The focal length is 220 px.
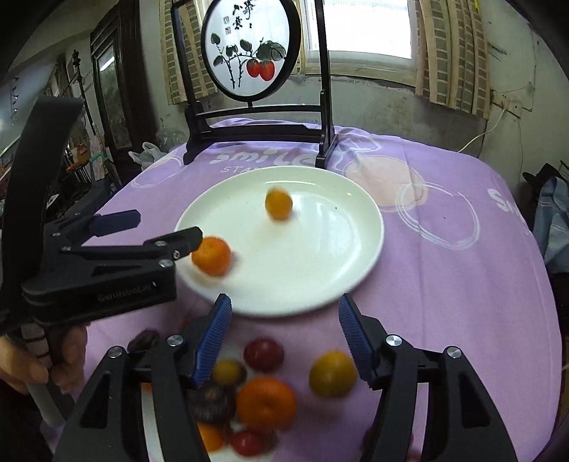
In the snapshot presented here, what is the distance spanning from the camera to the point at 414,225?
0.259 metres

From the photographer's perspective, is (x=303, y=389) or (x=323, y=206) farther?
(x=323, y=206)

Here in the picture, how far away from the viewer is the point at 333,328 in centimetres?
19.1

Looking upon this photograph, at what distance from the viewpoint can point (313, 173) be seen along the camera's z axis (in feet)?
1.087

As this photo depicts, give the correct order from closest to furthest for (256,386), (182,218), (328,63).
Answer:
(256,386), (182,218), (328,63)

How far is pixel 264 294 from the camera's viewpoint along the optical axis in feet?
0.711

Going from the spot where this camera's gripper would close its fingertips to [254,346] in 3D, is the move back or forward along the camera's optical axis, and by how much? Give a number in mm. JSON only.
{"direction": "forward", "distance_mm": 32}

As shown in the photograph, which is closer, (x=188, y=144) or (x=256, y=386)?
(x=256, y=386)

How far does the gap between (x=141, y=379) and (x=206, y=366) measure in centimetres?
2.9

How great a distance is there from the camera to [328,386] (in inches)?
5.20

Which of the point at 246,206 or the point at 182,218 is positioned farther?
the point at 246,206

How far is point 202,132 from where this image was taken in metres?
0.505

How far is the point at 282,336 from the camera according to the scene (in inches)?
7.51

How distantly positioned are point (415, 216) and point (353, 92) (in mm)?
841

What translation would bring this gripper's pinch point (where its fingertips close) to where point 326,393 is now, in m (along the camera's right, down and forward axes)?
(0.029, 0.076, 0.003)

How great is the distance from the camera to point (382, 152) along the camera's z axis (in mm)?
400

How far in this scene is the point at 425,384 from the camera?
13.4cm

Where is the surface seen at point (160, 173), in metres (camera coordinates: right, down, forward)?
(-0.307, -0.169, 0.460)

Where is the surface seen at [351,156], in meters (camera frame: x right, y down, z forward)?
(0.133, -0.172, 0.406)

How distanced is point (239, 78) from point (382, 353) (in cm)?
52.0

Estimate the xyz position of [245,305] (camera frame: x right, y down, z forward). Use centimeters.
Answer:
(-3.3, 5.3, 17.6)

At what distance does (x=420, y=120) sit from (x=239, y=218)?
37.99 inches

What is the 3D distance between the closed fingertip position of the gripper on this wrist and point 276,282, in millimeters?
98

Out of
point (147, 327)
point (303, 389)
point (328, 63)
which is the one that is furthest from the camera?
point (328, 63)

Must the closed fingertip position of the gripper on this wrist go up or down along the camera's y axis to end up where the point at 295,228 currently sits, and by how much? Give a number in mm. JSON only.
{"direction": "up", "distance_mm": 54}

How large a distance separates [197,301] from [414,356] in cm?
21.7

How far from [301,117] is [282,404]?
113.5cm
